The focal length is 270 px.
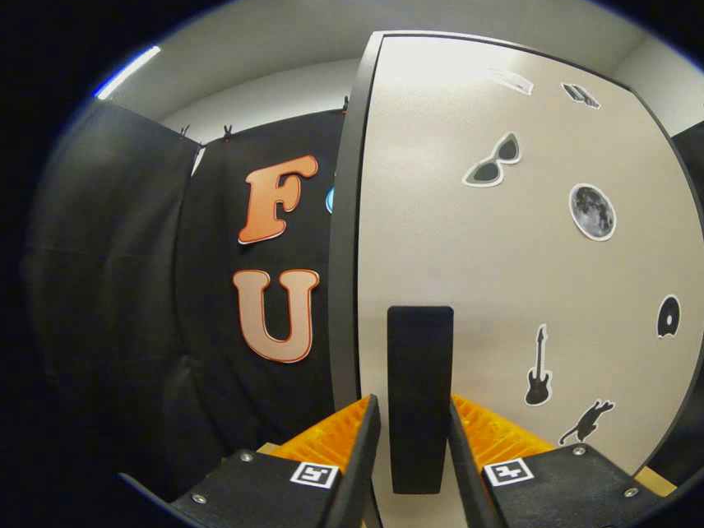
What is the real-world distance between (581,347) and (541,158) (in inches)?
6.21

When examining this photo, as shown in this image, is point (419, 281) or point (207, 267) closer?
point (419, 281)

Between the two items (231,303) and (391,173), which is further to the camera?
(231,303)

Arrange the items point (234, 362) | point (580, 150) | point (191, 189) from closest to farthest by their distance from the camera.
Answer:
1. point (580, 150)
2. point (234, 362)
3. point (191, 189)

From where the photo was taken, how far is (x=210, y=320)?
0.842 metres

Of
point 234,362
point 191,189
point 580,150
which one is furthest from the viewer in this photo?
point 191,189

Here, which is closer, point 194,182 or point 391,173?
point 391,173

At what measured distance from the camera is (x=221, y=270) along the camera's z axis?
2.842ft

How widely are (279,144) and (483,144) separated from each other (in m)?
0.955

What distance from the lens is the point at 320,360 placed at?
28.55 inches

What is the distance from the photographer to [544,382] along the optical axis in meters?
0.127

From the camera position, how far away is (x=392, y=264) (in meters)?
0.157

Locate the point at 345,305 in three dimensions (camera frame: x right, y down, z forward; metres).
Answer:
(-0.005, 0.029, 0.161)

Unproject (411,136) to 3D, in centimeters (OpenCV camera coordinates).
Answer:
(3.6, -10.3, 16.6)

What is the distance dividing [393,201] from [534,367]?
0.502 ft

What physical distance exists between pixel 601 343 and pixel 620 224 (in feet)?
0.349

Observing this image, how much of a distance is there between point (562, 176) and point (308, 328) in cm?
72.9

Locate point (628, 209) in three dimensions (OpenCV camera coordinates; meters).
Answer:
(0.209, -0.059, 0.122)

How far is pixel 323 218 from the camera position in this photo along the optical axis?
2.612 feet

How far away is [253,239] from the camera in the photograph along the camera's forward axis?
853mm

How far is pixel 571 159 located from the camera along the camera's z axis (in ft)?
0.450

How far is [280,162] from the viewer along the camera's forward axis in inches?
35.10

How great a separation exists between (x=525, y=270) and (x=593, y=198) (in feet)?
0.300
